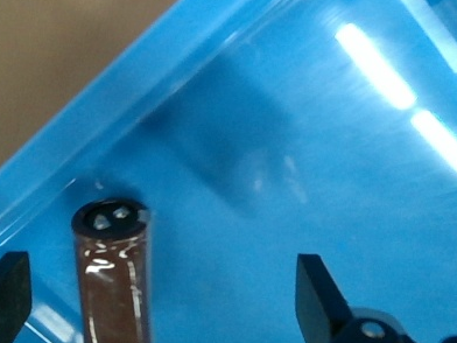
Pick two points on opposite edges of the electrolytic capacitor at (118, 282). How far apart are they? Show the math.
True size ≈ 2.5 cm
Opposite edges: (79, 282), (149, 282)
Size in pixels = 149 - 79 = 70 px
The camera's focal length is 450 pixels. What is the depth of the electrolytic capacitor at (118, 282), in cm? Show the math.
Distance from the camera = focal length × true size / size in pixels = 450 × 2.5 / 70 = 16.1 cm
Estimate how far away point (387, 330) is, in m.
0.103
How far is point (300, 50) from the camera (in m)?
0.160
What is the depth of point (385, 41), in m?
0.157
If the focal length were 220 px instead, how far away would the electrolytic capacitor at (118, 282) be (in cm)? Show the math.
Distance from the camera = focal length × true size / size in pixels = 220 × 2.5 / 70 = 7.9 cm
